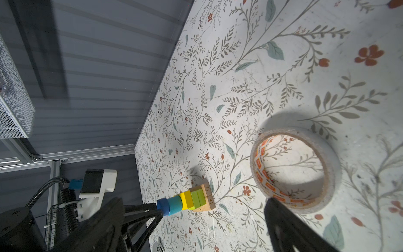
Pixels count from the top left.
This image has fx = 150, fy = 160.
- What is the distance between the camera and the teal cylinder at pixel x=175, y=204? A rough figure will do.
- 12 in from the camera.
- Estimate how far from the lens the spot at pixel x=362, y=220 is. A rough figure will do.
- Close to 6 in.
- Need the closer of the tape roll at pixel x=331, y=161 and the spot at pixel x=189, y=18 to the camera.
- The tape roll at pixel x=331, y=161.
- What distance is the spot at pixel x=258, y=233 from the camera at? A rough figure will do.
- I'd say 9 in.
